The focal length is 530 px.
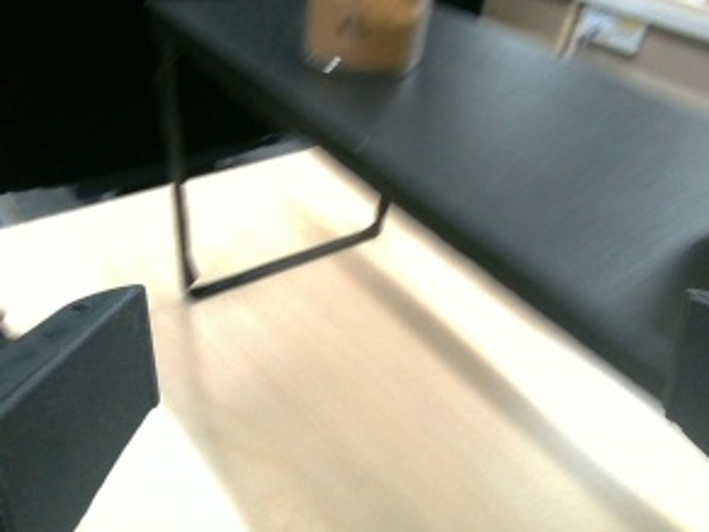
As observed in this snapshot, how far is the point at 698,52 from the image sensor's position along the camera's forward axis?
138.2 cm

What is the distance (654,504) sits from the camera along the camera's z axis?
316mm

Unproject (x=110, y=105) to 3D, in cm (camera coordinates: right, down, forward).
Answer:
(-29.5, -19.4, 63.8)

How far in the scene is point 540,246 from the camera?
182 millimetres

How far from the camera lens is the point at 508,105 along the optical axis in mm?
278

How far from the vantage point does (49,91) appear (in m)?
0.588

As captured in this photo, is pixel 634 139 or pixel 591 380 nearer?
pixel 634 139

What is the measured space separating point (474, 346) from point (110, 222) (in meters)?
0.326

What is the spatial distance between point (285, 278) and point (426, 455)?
0.599 feet

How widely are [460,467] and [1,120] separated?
588 millimetres

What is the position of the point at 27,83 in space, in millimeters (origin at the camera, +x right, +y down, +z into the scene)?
(-354, -198, 571)

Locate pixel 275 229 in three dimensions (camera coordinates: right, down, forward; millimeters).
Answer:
(-71, -33, 480)

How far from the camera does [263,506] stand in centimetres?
28.8

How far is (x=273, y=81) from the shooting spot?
0.263m

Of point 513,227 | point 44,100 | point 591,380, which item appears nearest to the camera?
point 513,227

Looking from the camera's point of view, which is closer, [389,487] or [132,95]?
[389,487]

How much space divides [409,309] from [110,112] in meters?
0.463

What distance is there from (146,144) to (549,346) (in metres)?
0.557

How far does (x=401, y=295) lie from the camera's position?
1.423 feet

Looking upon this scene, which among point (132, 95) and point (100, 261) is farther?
point (132, 95)

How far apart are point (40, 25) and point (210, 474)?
1.680ft

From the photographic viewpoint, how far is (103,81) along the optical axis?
619mm

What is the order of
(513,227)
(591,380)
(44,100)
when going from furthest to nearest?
1. (44,100)
2. (591,380)
3. (513,227)
